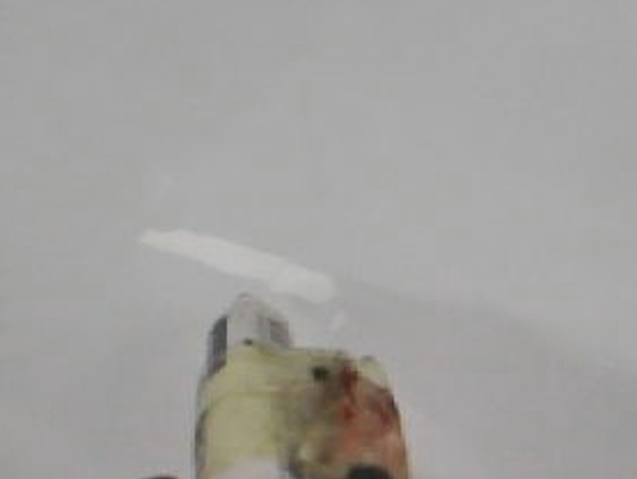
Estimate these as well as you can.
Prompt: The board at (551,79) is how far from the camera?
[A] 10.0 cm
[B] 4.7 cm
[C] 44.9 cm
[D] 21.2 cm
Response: [D]

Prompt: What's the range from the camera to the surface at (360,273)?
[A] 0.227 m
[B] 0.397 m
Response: [A]

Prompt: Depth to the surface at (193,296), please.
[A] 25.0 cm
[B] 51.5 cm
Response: [A]

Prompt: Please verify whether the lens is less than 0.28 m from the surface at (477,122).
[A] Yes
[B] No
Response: [A]

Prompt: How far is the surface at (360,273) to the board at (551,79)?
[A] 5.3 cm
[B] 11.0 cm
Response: [A]

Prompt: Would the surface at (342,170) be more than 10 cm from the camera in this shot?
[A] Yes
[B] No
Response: [A]

